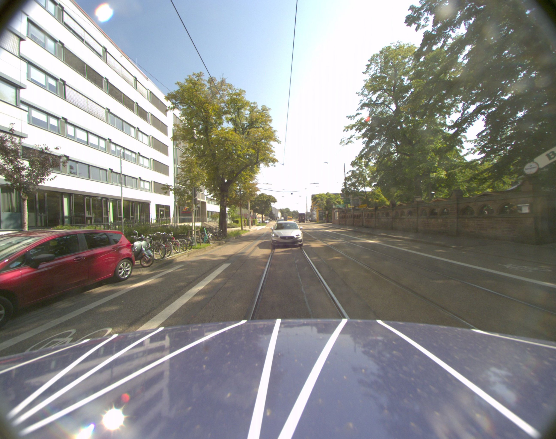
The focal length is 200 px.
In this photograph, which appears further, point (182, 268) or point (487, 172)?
point (487, 172)

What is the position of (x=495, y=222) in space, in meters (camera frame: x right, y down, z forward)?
(10.70, 0.02, 9.65)

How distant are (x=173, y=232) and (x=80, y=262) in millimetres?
14605

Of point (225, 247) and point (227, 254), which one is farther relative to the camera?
point (225, 247)

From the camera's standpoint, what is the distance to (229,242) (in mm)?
16068

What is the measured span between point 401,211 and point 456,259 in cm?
1123

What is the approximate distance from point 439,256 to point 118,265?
36.7ft

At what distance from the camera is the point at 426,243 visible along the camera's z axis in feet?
35.9

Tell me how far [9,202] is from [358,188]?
3367cm

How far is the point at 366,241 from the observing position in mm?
13185

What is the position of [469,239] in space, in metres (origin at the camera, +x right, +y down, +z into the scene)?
(10.71, 1.01, 10.99)

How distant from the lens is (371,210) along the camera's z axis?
23.4m

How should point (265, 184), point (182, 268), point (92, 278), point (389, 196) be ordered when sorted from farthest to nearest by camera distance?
point (389, 196)
point (265, 184)
point (182, 268)
point (92, 278)

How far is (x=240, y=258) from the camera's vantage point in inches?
342

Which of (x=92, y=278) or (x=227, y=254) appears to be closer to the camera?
(x=92, y=278)

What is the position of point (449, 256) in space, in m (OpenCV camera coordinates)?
(6.88, 1.39, 7.90)

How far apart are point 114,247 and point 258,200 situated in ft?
165

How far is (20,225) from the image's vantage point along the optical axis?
11809mm

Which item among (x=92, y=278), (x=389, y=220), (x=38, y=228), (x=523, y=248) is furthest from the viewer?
(x=389, y=220)

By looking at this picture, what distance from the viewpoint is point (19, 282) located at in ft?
11.0

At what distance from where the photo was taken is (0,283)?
3166 millimetres

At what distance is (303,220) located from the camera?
78.8 meters

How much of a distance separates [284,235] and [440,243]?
8579 millimetres
